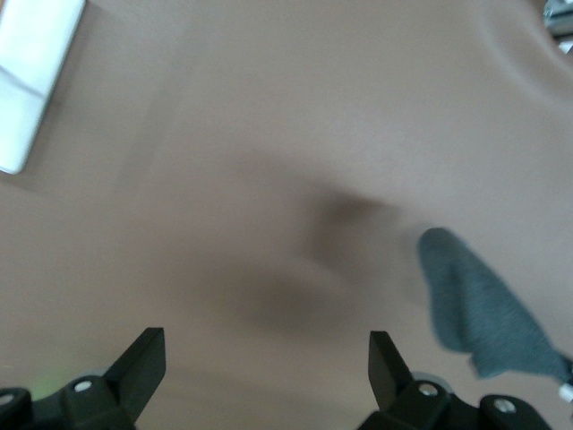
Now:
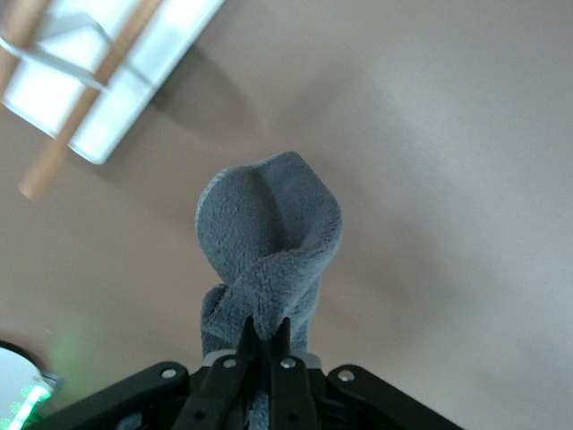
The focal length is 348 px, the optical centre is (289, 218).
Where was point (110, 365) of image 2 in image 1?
hidden
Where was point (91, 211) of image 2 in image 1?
[21, 225]
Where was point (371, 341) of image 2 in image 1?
[325, 307]
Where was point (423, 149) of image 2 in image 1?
[285, 99]
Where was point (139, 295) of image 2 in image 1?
[85, 304]
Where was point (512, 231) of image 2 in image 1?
[402, 156]
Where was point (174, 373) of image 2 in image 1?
on the gripper
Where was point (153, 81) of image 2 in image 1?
[43, 93]
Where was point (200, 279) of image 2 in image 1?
[137, 273]
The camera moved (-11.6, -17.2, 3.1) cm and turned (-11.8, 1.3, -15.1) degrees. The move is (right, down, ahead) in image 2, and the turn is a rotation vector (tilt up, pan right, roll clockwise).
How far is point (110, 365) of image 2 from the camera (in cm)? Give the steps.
Match in image 1: hidden, so can't triangulate
Depth by eye ≈ 56.9 cm
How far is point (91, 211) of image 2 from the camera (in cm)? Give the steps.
Match in image 1: (21, 225)
Lens distortion: small
Corrected for the turn = (21, 225) rotated by (11.8, -1.3, 15.1) degrees = (15, 77)
Parallax in y = 77 - 211 = -134 px
Pixels from centre = 77 - 218 = -141 px
Depth = (focal length × move down - pixels from centre × move ahead) / parallax = (348 × (-17.2) - (-141) × 3.1) / (-134) = (-5985.6 - (-437.1)) / (-134) = -5548.5 / (-134) = 41.4 cm
